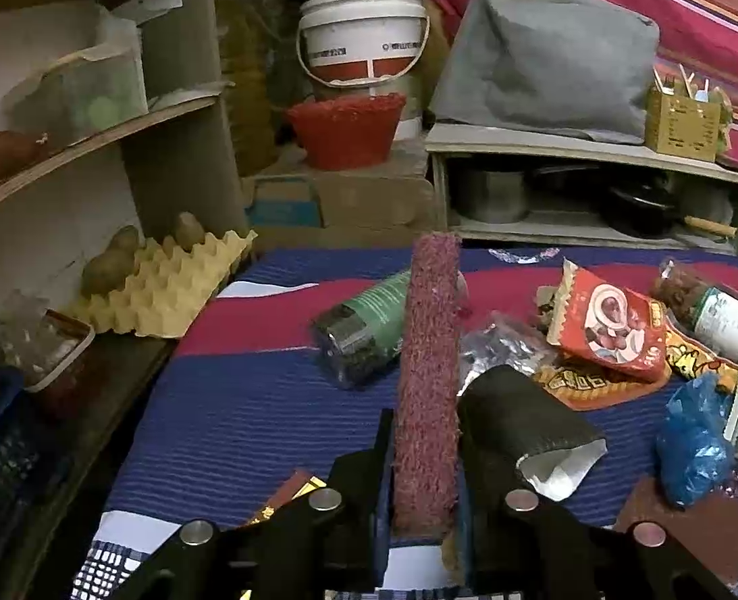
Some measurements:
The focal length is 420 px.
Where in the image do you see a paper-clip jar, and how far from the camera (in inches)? No paper-clip jar in view, so I can't say.
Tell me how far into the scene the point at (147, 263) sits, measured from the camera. It's 27 inches away.
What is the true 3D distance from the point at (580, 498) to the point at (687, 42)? About 49 inches, straight-line.
